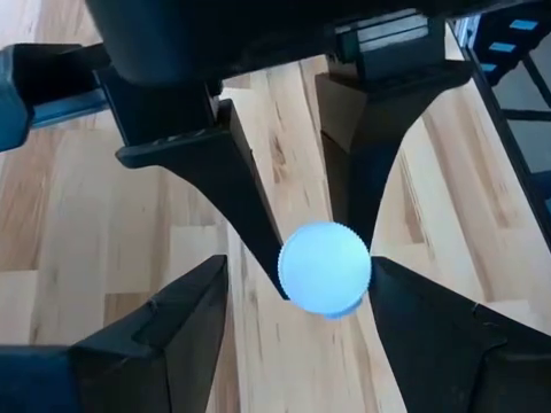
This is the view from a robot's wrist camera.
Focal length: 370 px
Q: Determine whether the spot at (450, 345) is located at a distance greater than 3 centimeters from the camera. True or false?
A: True.
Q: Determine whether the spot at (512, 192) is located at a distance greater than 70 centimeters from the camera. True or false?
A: False.
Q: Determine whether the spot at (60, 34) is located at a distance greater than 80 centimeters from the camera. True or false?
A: False.
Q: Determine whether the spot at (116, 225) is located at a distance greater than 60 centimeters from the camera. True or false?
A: False.
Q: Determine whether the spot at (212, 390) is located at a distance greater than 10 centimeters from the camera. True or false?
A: True.
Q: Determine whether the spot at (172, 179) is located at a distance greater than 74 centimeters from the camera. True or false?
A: False.
